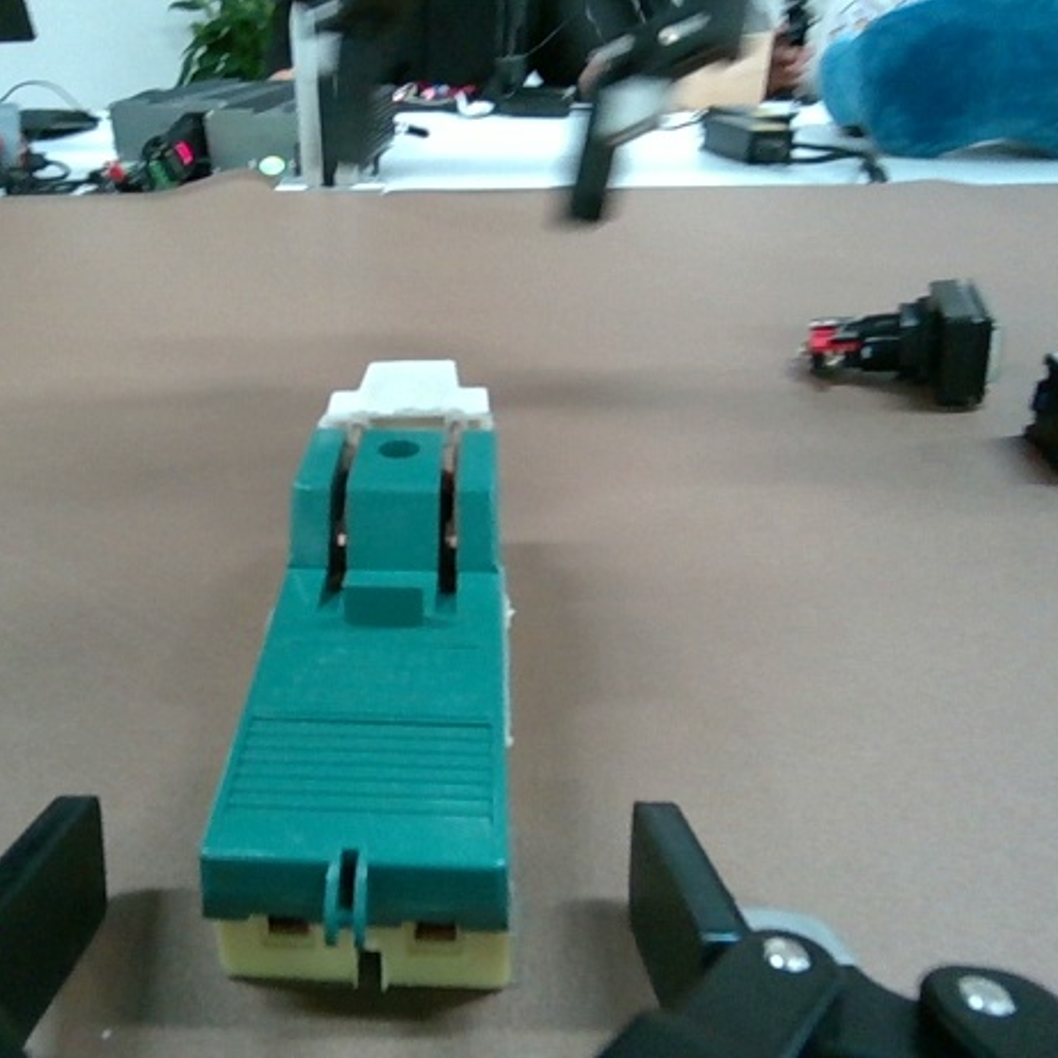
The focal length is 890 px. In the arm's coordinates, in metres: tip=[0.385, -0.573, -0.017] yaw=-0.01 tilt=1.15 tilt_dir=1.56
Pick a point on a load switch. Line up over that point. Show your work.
Load switch: at (368, 760)
Spot straight below the gripper: (364, 853)
Gap right in the picture: about 0.003 m
Gap up in the picture: about -0.013 m (measured in the arm's xy plane; from this camera angle, the point appears above the landing spot)
Picture right, in the arm's axes = (cos(yaw), sin(yaw)) = (cos(-0.01), sin(-0.01)) = (1.000, -0.010)
Picture up, in the arm's axes = (-sin(yaw), cos(yaw)) = (0.010, 1.000)
Move = gap right * picture right + gap up * picture up = 0.003 * (1.000, -0.010) + (-0.013) * (0.010, 1.000) = (0.003, -0.013) m
Goal = tip + move = (0.385, -0.573) + (0.003, -0.013) = (0.388, -0.586) m
Distance to move = sqrt(0.003^2 + (-0.013)^2) = 0.013 m
Lined up to begin with (within 0.02 m)? 0.013 < 0.02, so yes
